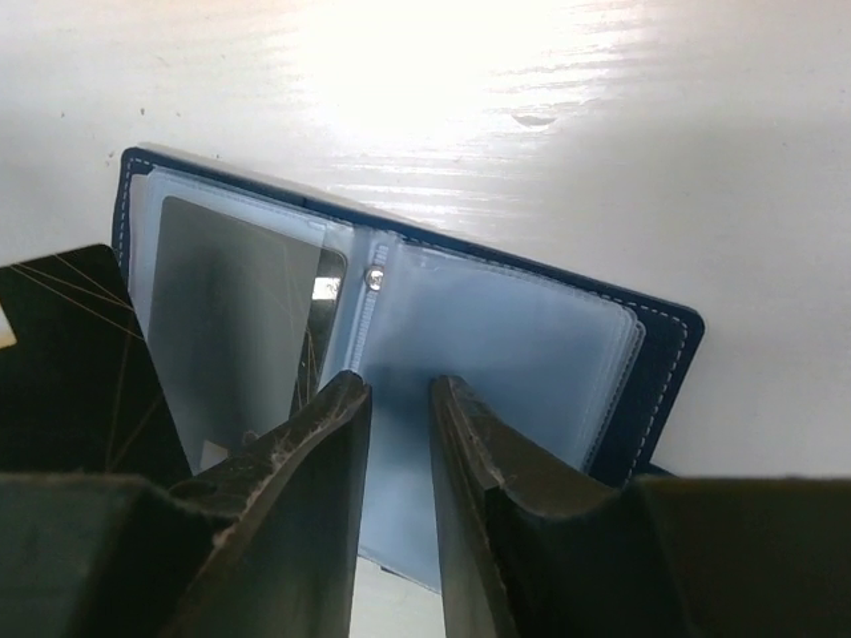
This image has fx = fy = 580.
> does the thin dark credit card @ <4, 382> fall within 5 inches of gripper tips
yes
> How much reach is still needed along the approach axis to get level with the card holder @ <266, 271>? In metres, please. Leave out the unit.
0.027
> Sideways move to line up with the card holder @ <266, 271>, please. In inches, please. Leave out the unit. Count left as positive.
1.4
